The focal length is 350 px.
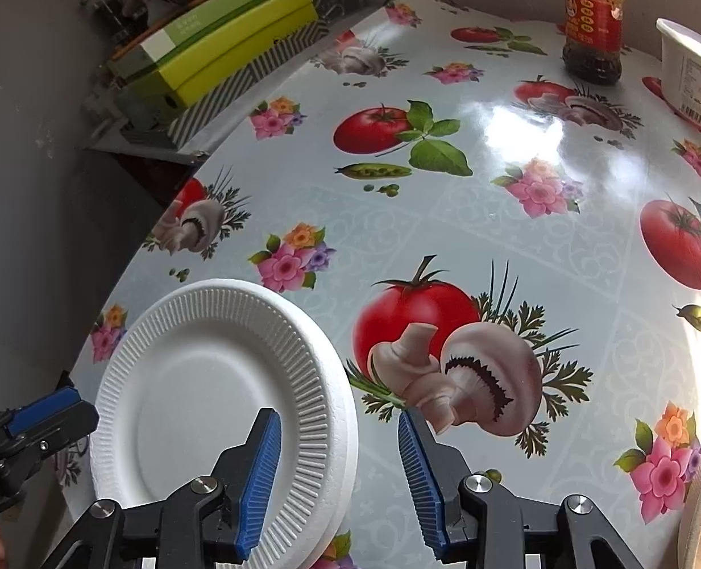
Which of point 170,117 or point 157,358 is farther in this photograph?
point 170,117

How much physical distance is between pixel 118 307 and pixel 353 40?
38.2 cm

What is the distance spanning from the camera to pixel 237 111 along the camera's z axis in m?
0.39

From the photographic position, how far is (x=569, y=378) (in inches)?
5.35

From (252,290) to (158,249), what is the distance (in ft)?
0.51

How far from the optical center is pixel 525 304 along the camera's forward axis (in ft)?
0.53

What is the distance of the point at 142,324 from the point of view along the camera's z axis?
19.4cm

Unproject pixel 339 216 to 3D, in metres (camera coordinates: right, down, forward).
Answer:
(-0.007, -0.045, 0.229)

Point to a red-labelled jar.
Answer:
(592, 26)

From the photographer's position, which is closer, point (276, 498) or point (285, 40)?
point (276, 498)

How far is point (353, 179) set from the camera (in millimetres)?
243

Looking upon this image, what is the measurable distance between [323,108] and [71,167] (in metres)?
0.87

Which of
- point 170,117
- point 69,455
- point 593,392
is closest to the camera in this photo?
point 593,392

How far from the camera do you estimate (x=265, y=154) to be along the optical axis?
0.30m

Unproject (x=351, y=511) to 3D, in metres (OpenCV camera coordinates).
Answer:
(0.001, 0.102, 0.134)

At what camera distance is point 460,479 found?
75 millimetres

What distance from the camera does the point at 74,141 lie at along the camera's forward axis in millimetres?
694

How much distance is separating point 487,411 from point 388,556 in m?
0.08
